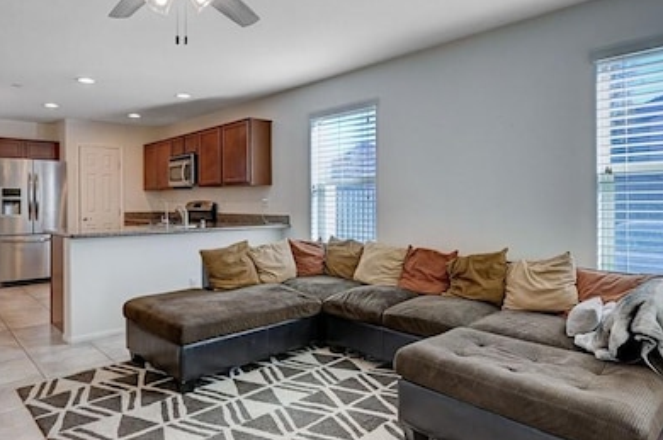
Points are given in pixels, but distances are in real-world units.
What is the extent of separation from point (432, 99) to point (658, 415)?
281cm

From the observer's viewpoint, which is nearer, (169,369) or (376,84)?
(169,369)

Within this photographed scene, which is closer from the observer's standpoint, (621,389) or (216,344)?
(621,389)

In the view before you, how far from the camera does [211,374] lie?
2.95m

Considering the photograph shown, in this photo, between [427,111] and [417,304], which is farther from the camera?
[427,111]

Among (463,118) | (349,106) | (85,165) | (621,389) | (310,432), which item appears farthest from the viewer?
(85,165)

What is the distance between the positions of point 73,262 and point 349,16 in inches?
119

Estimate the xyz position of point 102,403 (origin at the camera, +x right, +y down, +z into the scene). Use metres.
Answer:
(-1.42, 1.12, 2.60)

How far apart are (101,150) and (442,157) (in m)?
5.67

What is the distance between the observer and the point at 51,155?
6753mm

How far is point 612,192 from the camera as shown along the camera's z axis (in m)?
3.19

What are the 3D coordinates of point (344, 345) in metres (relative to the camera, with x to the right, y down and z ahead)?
(0.07, 0.99, 3.59)

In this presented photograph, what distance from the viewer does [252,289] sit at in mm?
3599

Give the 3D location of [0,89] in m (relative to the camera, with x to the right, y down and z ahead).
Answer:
(-3.80, -1.50, 4.60)

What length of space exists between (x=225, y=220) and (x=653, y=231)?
15.7 ft

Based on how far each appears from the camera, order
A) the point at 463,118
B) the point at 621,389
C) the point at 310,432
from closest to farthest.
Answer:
1. the point at 621,389
2. the point at 310,432
3. the point at 463,118

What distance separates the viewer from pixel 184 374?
276 centimetres

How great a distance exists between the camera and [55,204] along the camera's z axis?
649cm

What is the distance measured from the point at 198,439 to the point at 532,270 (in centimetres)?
239

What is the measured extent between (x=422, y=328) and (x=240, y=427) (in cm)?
132

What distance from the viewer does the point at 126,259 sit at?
13.0 feet

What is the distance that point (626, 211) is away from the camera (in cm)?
315

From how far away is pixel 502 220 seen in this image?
3.65 meters
